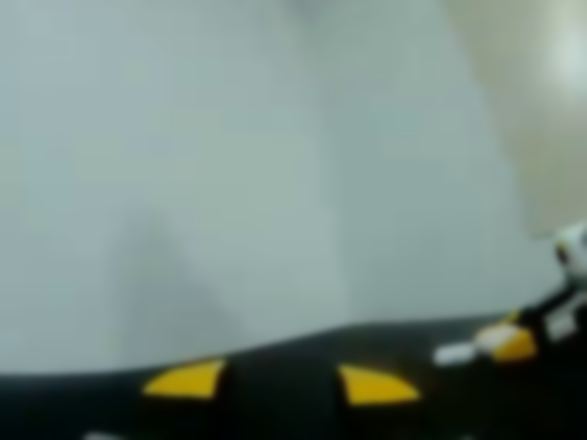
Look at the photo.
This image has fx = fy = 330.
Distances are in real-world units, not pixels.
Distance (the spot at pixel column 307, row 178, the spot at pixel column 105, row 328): 63.2 cm
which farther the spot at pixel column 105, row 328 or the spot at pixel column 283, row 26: the spot at pixel column 283, row 26
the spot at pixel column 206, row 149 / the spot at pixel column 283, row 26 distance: 60.0 cm
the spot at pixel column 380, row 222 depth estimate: 86.5 cm
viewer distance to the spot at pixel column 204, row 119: 70.6 cm
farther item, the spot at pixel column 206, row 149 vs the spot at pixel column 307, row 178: the spot at pixel column 307, row 178
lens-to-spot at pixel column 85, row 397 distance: 30.4 cm
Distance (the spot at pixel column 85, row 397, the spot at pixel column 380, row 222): 77.9 cm
